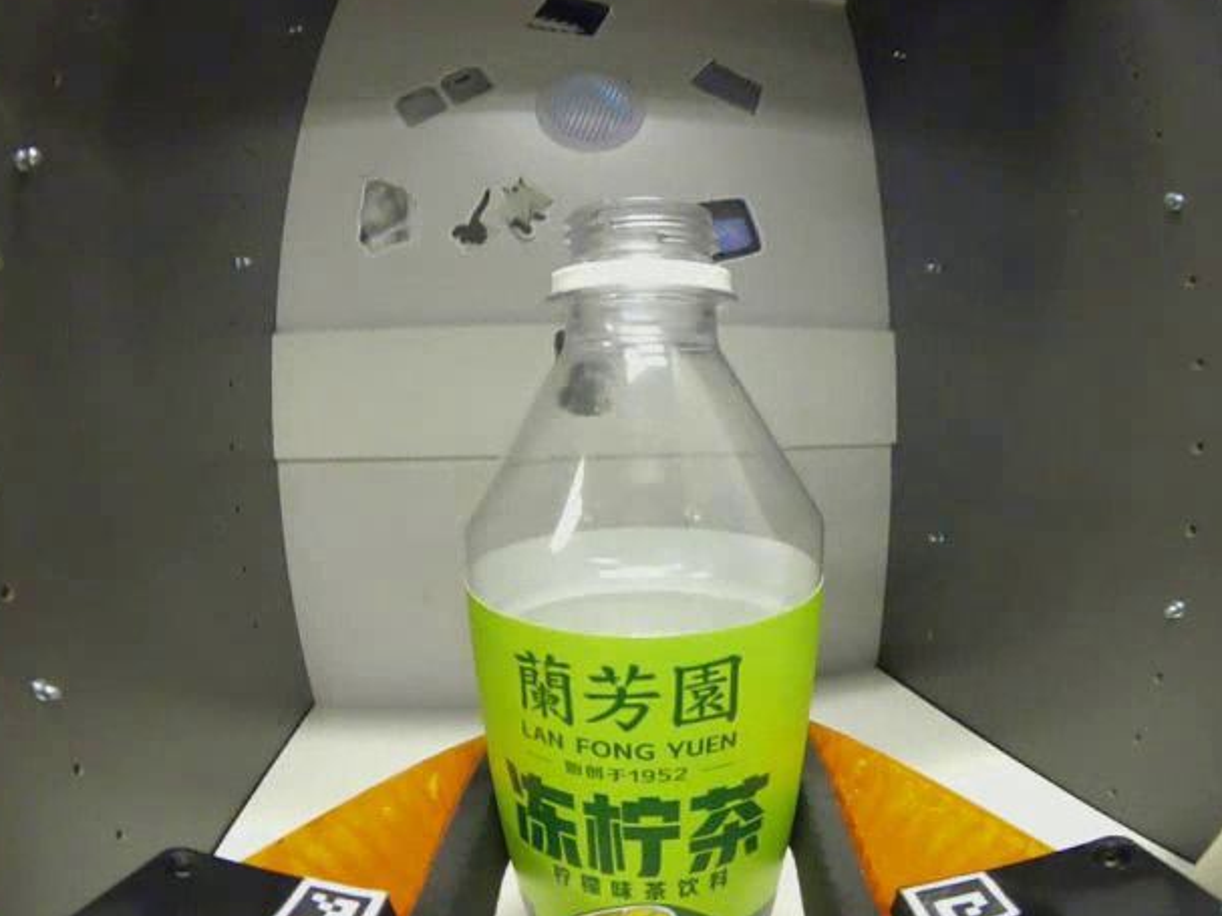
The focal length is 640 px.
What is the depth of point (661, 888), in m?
0.088
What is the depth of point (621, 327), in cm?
10.9
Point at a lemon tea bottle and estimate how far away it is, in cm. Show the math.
Pixel: (643, 528)
Edges: (470, 609), (818, 609)
Apparent size = 818 - 470 = 348 px
True size: about 5.5 cm
Distance from the camera = focal length * true size / apparent size = 640 * 5.5 / 348 = 10.1 cm
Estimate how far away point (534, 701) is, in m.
0.091
